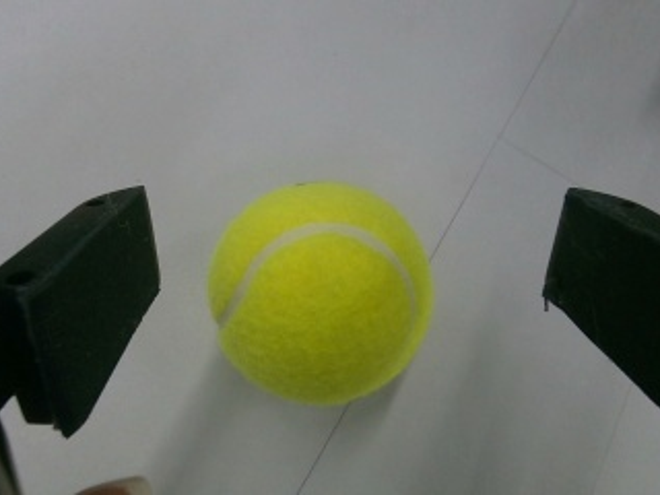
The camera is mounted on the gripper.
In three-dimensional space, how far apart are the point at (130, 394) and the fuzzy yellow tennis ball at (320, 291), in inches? 3.5 inches.
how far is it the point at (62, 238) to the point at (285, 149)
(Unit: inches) 4.8 inches.
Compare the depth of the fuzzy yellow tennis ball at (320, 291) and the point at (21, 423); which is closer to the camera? The fuzzy yellow tennis ball at (320, 291).
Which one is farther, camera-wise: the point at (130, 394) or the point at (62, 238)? The point at (130, 394).
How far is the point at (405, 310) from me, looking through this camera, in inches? 4.5 inches.
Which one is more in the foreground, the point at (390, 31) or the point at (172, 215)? The point at (172, 215).
